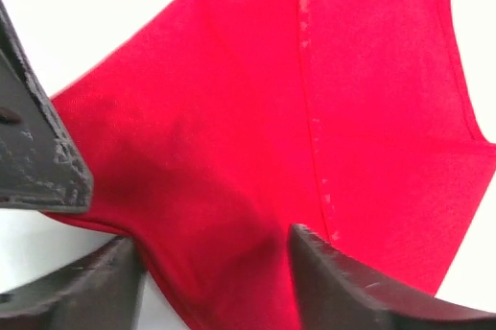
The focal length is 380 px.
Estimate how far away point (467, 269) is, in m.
0.23
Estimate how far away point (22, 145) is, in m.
0.09
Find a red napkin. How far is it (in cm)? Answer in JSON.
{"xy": [293, 92], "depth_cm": 19.4}
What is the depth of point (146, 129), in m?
0.15
